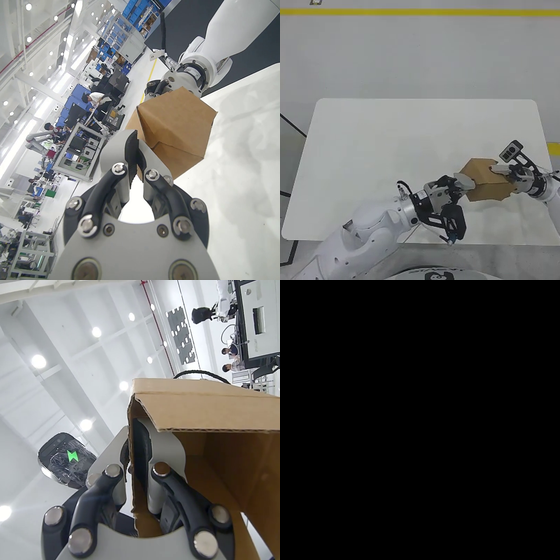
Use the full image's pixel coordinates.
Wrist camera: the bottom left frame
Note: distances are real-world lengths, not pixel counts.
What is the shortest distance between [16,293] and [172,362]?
20.986 ft

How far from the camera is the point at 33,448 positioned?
3.100 meters

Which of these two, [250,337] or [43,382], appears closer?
[250,337]

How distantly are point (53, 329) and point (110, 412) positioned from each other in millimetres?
2444

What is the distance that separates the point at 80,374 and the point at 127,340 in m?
2.582

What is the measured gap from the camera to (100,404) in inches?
186.52

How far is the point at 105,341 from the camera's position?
5206mm

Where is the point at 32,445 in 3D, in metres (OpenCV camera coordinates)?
(-1.980, 0.477, 3.094)

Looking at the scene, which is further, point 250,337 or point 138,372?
point 138,372

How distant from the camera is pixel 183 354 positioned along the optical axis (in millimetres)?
7899

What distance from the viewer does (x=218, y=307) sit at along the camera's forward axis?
6.118 feet

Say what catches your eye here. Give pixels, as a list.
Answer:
- carton [278,477]

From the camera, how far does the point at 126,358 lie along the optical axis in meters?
5.948

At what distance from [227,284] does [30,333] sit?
13.311 feet

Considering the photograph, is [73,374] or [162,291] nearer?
[73,374]

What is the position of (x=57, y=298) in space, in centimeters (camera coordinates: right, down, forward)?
(-205.5, -302.6, 423.4)

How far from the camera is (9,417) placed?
2.900m

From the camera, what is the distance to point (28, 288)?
341.9 centimetres
